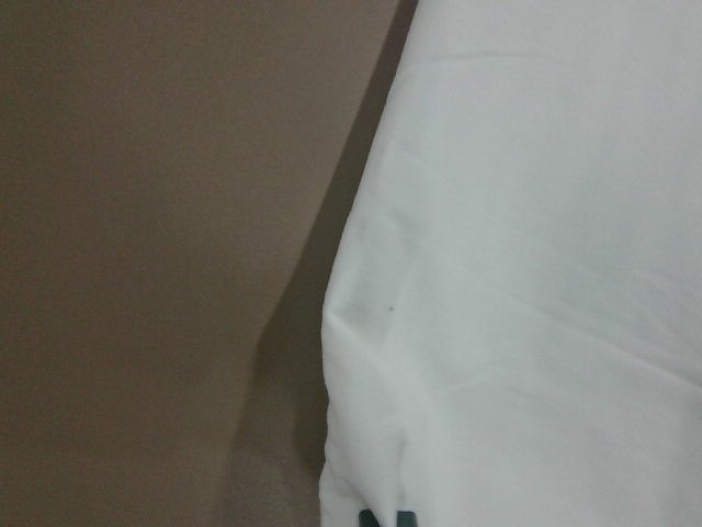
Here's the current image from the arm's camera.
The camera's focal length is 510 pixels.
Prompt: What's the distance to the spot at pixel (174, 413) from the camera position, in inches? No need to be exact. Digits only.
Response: 7

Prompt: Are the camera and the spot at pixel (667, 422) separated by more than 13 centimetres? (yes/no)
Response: yes

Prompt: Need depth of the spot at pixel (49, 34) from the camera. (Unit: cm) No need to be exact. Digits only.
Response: 16

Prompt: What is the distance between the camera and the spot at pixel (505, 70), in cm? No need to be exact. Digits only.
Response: 21

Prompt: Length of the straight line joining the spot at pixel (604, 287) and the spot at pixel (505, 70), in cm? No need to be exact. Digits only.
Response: 10

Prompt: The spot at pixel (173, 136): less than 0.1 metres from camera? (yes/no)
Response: no

